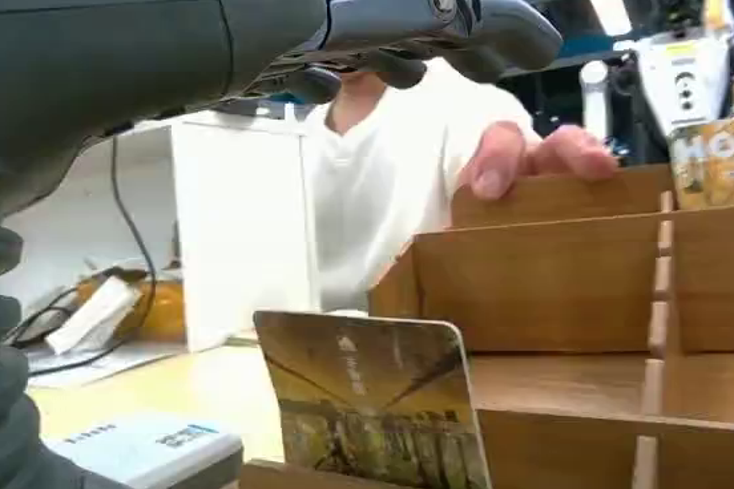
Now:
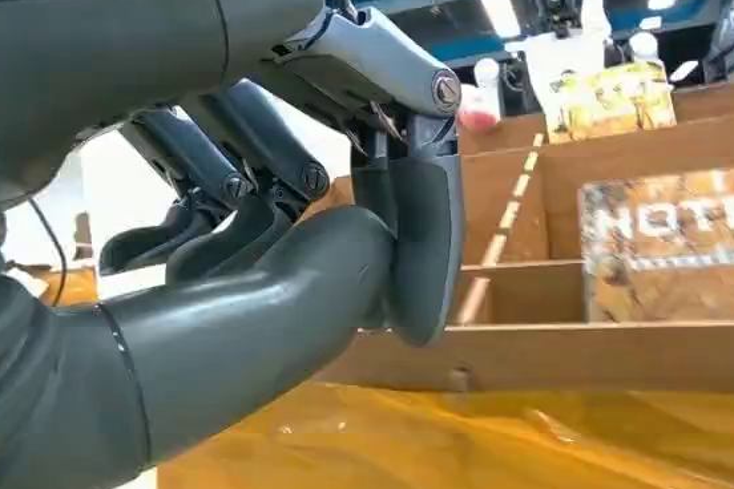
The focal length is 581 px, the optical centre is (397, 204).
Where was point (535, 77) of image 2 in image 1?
[648, 83]
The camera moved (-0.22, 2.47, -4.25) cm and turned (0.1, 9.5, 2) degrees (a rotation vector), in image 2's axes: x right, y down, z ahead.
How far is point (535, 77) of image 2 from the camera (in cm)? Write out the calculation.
In image 1: (648, 83)
Lens distortion: small
Corrected for the turn = (648, 83) rotated by (-0.1, -9.5, -2) degrees = (536, 84)
Shift in y = 84 - 77 = 7 px, too small to triangulate
Depth: about 206.3 cm
